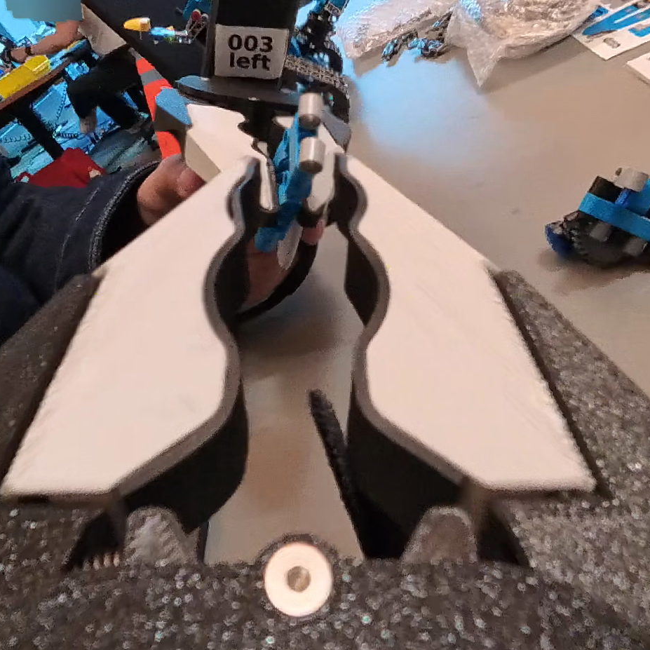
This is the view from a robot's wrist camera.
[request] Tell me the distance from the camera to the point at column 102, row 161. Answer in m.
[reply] 3.669
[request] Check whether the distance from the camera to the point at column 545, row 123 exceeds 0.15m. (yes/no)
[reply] yes
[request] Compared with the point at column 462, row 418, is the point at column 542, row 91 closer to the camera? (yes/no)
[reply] no
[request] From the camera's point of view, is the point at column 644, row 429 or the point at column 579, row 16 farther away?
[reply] point at column 579, row 16
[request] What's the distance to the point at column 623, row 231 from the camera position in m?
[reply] 0.239
